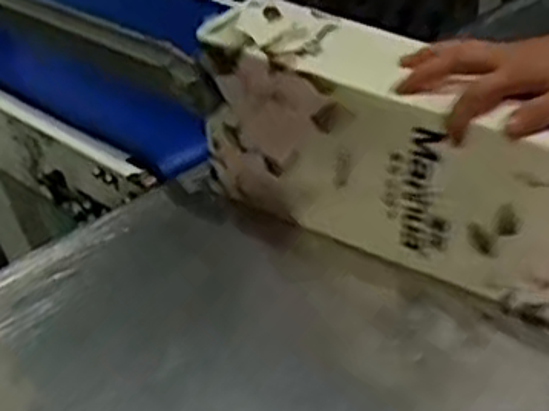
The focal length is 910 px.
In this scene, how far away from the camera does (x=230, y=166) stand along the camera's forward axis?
0.803 meters

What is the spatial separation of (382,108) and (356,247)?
13.9cm

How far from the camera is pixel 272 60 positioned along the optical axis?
2.348ft

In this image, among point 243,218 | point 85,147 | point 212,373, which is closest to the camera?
point 212,373

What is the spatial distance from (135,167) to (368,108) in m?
0.277

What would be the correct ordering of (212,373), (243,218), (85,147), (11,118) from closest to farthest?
(212,373)
(243,218)
(85,147)
(11,118)

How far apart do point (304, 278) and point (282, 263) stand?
0.024 meters

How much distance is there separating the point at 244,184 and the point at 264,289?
0.093 meters

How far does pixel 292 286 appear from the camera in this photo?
2.601 feet

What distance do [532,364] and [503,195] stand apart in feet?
0.431

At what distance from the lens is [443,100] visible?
65.7 cm

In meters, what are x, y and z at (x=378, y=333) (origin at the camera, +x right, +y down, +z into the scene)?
(0.087, 0.108, 0.763)

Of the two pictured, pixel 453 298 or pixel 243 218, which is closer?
pixel 453 298

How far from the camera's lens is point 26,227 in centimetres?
113.8

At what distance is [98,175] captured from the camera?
90.9 cm

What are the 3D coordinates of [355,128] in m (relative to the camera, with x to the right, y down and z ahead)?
(0.062, -0.059, 0.700)

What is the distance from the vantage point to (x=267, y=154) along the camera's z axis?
766 millimetres

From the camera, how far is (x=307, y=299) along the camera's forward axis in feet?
2.582

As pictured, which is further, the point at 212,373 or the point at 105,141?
the point at 105,141

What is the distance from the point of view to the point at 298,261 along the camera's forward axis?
791 mm

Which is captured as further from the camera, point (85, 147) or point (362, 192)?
point (85, 147)

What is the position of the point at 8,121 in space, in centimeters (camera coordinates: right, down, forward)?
(-28.5, -8.9, 102.7)

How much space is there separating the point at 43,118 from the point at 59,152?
0.140 ft
